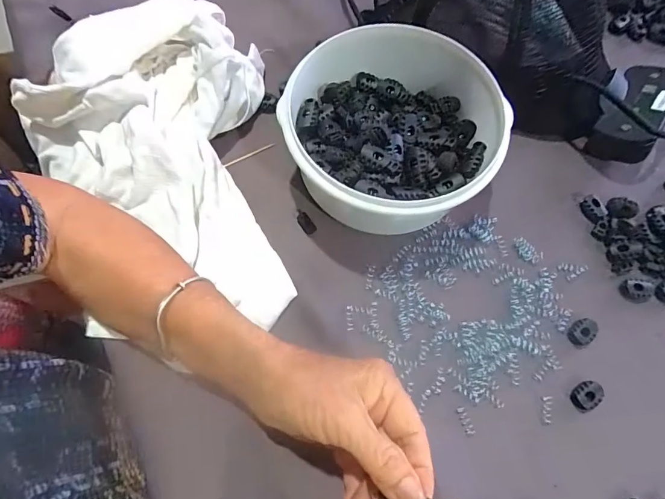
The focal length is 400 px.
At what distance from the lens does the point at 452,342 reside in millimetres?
305

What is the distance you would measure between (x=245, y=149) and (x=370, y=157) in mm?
133

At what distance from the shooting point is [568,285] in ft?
1.059

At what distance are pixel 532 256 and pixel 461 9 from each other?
0.901 ft

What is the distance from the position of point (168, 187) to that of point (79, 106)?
0.098 metres

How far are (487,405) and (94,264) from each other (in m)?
0.286

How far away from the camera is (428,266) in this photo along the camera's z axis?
324 millimetres

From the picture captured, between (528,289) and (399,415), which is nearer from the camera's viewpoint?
(399,415)

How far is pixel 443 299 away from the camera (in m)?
0.315

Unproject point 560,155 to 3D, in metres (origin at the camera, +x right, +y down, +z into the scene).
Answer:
(0.208, -0.086, 0.363)

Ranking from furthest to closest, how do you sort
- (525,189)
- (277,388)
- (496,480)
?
1. (525,189)
2. (496,480)
3. (277,388)

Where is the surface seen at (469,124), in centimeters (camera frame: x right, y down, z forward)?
(11.1, -10.1, 32.3)

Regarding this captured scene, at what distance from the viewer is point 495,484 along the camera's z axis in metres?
0.271

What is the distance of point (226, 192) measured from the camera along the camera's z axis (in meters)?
0.332

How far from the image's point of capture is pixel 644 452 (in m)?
0.281

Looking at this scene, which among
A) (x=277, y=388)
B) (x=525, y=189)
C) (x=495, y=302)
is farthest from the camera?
(x=525, y=189)

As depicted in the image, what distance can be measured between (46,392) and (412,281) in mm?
256

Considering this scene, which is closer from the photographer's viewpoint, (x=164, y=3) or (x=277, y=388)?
(x=277, y=388)

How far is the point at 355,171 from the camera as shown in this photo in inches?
11.24

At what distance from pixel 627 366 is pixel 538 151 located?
192 mm

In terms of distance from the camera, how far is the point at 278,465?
27.6cm

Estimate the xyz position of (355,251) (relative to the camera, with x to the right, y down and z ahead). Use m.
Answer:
(0.019, 0.002, 0.330)

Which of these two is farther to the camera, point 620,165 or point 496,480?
point 620,165
